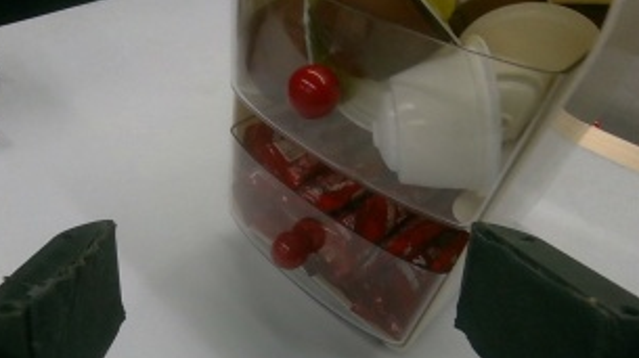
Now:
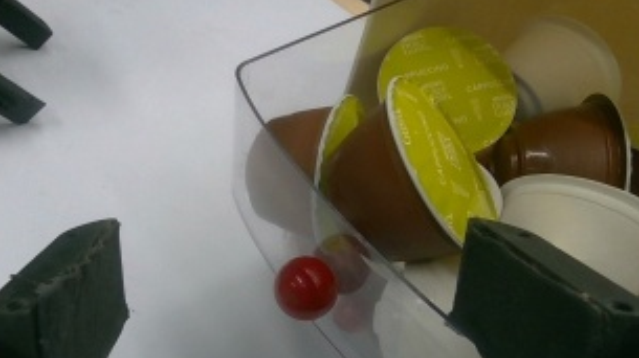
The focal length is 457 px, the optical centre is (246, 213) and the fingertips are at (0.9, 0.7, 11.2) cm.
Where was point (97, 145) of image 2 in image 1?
[49, 158]
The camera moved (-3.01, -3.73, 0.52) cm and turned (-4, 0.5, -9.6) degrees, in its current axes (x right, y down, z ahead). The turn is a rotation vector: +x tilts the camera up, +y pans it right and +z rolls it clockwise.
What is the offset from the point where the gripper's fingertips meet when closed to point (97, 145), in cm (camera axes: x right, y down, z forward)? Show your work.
In image 1: (49, 158)
Lens distortion: small
With the camera's turn undone = (49, 158) rotated by (4, -0.5, 9.6) degrees = (56, 92)
Disparity in y = 92 − 145 = -53 px
Pixels from centre = 92 − 213 = -121 px
Depth = (focal length × move down − pixels from centre × move ahead) / disparity = (457 × (-3.73) − (-121) × 0.52) / (-53) = (-1704.61 − (-62.92)) / (-53) = -1641.69 / (-53) = 31.0 cm
Right of the camera = (x − centre x) × depth / focal length = (97 − 246) × 31.0 / 457 = -10.1 cm
Down from the camera = (y − centre y) × depth / focal length = (145 − 213) × 31.0 / 457 = -4.6 cm
From the fingertips = (right, down, depth) − fingertips = (-10.1, -4.6, 31.0) − (0.9, 0.7, 11.2) = (-11.0, -5.3, 19.8) cm
Between the fingers? no
